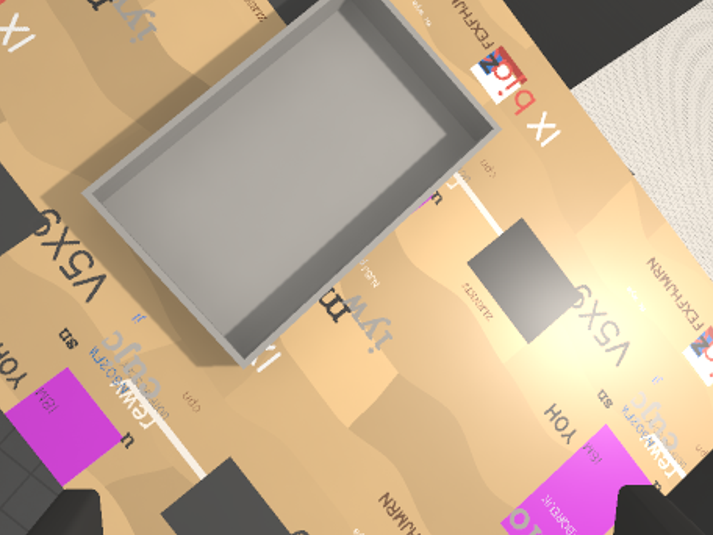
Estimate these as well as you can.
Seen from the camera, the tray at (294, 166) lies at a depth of 40.9 centimeters.
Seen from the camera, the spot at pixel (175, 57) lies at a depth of 40.1 centimeters.
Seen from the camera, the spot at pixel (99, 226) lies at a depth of 38.2 centimeters.
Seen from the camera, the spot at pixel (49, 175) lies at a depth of 37.8 centimeters.
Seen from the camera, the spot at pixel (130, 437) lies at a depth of 37.5 centimeters.
